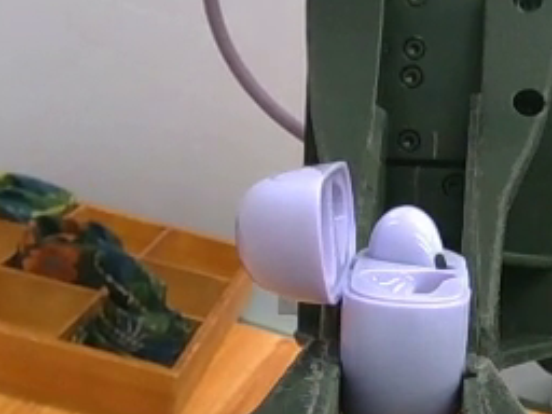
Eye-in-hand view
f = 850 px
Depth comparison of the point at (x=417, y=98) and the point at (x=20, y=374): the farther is the point at (x=20, y=374).
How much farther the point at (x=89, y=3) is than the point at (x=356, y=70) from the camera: 63cm.
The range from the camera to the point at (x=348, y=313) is 12cm.
